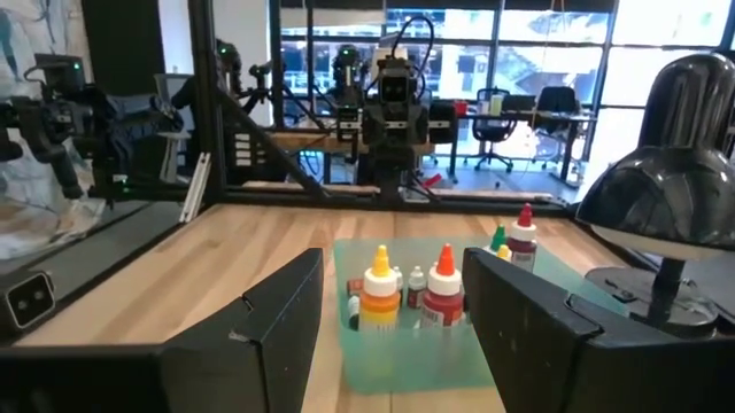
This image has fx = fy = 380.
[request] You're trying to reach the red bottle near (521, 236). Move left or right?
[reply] right
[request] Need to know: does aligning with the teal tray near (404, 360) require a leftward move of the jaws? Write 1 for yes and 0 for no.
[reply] 0
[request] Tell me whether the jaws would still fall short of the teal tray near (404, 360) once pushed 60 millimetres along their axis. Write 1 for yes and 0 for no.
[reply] 1
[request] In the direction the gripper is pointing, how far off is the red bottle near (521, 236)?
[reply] around 29.1 centimetres
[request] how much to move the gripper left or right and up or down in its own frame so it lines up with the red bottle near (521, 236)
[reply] right: 16.6 centimetres; down: 12.8 centimetres
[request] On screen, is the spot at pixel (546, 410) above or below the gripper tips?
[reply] below
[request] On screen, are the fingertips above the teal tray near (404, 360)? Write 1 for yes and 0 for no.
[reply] 1
